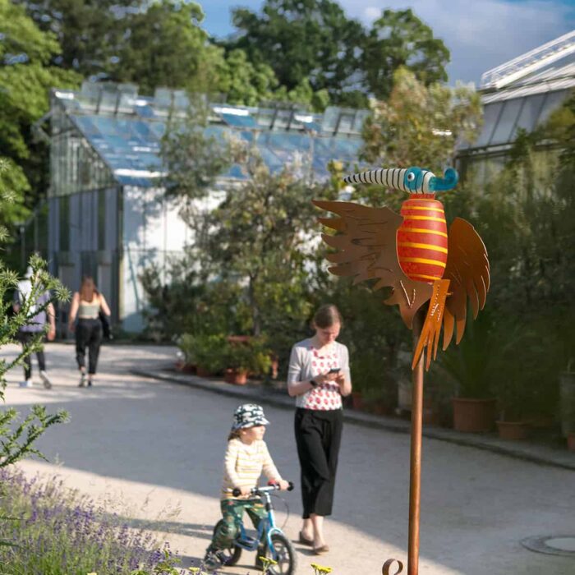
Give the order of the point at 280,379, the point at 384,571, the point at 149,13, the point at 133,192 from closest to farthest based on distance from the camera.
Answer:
1. the point at 384,571
2. the point at 280,379
3. the point at 133,192
4. the point at 149,13

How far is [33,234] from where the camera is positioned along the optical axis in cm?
4006

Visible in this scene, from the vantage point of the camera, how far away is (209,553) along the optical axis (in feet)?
24.2

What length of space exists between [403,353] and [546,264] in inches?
124

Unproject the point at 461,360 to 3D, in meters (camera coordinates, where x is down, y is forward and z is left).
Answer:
(0.84, 13.42, -2.01)

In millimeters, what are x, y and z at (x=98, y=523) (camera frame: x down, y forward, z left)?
(1440, 7062, 1149)

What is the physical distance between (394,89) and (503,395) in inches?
319

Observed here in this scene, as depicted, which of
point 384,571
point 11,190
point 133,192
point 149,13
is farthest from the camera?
point 149,13

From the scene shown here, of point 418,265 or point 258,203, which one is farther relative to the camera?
point 258,203

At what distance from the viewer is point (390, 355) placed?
15008 millimetres

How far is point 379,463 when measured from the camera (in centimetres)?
1162

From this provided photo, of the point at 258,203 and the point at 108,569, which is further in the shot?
the point at 258,203

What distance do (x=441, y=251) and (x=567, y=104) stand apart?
899 cm

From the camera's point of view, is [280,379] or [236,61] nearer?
[280,379]

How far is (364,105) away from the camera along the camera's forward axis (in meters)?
53.3

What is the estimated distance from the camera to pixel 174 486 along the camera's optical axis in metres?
10.2

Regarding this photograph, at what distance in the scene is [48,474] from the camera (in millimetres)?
10609

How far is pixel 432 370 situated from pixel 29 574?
832 centimetres

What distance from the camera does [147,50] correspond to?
49188 millimetres

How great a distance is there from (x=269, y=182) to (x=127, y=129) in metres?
13.9

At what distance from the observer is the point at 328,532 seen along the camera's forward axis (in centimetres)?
854

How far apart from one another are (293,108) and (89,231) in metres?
8.24

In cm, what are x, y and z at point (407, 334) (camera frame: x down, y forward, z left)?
(58, 1432, -149)
